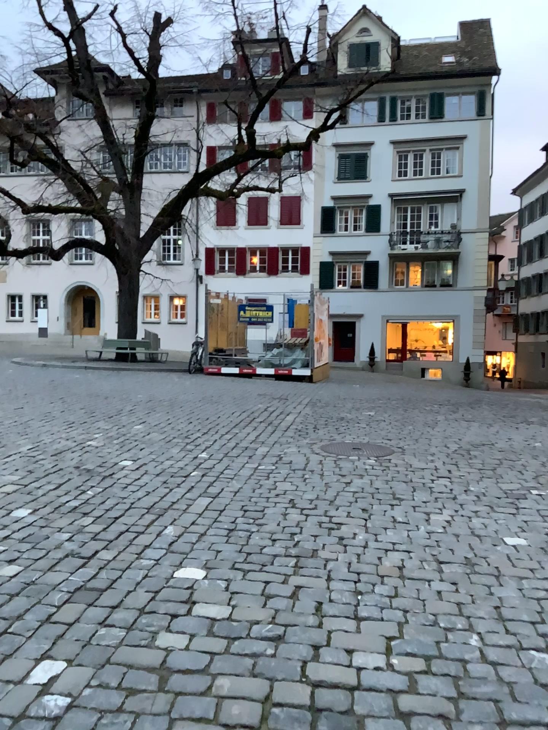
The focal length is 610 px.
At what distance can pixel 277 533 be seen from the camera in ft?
12.7

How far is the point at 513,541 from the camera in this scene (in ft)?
12.5

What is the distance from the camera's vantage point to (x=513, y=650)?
2555mm

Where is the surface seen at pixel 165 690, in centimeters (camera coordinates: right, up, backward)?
(-39, -121, -221)

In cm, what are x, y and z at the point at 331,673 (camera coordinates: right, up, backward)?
(23, -123, -235)

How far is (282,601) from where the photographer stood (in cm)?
292

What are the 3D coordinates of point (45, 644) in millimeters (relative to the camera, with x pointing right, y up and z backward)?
(-939, -1190, -2512)

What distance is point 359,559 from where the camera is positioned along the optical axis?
349 cm

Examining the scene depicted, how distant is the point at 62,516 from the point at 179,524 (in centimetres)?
79

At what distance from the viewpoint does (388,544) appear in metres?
3.72

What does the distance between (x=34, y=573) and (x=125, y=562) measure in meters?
0.47

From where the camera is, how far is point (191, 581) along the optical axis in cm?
312

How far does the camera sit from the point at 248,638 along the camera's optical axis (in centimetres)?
257

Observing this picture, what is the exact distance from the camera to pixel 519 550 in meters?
3.69

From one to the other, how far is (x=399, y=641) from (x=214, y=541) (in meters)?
1.42
